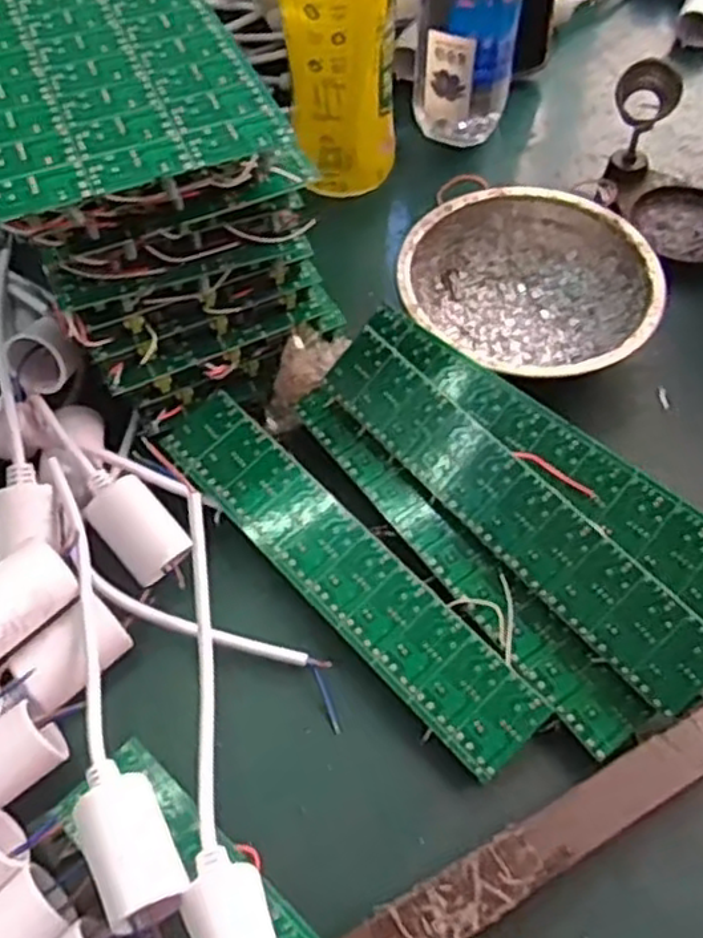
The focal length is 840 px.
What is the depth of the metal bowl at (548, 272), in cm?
43.6
